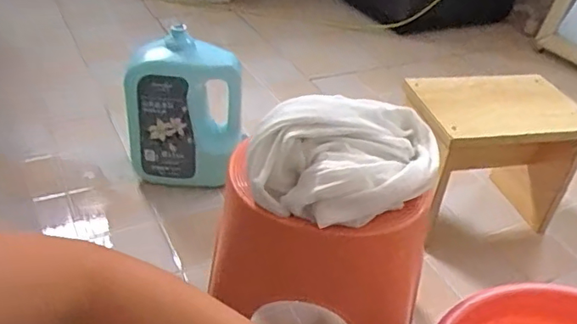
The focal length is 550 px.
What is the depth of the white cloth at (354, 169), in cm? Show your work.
Opposite edges: (246, 160), (439, 160)
Actual span ≈ 23.5 cm
Apparent span = 439 − 246 = 193 px
Depth = focal length × actual span / apparent span = 550 × 23.5 / 193 = 67.0 cm
